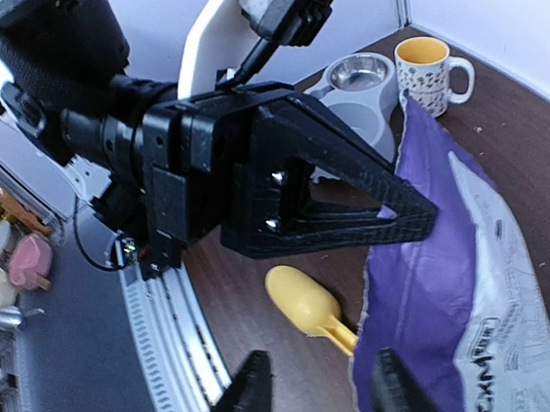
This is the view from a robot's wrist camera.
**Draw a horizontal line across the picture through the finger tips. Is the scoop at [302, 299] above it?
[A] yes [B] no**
[A]

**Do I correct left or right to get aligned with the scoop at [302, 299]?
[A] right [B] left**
[B]

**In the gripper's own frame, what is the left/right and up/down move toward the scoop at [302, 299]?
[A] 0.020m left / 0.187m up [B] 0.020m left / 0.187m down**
[B]

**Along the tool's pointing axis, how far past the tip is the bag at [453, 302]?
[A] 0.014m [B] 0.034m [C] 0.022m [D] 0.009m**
[B]

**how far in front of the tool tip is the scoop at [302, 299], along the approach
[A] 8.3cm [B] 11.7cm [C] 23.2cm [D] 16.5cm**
[C]

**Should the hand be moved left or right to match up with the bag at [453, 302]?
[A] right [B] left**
[A]

